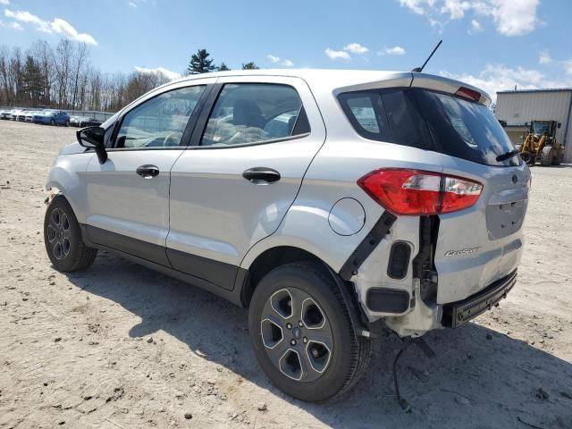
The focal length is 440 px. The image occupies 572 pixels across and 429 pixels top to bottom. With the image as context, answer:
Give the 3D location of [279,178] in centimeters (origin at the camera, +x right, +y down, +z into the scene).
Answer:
(-4, -21, 260)

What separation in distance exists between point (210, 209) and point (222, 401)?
47.8 inches

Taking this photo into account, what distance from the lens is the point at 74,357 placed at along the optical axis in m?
2.98

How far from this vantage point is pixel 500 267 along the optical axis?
267cm

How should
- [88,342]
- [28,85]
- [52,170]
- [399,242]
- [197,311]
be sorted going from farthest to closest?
[28,85]
[52,170]
[197,311]
[88,342]
[399,242]

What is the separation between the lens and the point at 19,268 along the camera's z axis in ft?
14.8

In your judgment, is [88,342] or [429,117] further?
[88,342]

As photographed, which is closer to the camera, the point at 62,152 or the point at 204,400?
the point at 204,400

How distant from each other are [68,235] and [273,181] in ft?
9.07

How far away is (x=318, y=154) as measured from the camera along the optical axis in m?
2.50

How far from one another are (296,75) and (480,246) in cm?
151

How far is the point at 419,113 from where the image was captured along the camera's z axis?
7.68 ft

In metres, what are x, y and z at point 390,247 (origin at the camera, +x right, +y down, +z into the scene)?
(0.51, 0.16, 2.20)

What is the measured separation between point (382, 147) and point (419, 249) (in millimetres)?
559

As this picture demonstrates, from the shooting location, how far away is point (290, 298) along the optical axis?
2600 mm

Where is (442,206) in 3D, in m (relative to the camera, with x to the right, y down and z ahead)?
(0.77, -0.04, 2.19)

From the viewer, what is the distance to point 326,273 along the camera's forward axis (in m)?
2.46

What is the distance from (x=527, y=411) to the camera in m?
2.67

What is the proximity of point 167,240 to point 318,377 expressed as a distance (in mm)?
1545

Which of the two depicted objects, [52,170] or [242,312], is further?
[52,170]

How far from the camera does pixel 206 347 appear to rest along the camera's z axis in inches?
127

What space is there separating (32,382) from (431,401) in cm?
242

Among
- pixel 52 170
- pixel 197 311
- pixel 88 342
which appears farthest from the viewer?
pixel 52 170
